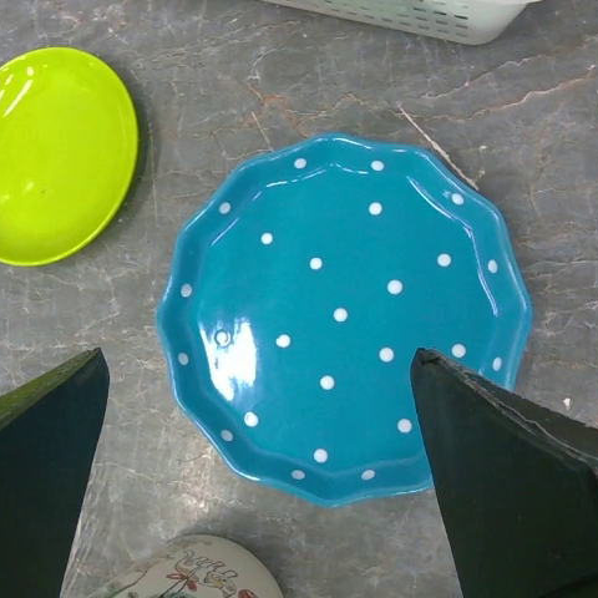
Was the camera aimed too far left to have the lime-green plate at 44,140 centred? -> No.
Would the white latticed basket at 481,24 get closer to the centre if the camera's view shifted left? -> No.
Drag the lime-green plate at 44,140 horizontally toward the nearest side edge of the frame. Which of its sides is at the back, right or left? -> Right.
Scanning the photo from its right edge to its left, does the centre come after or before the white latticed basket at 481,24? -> After.
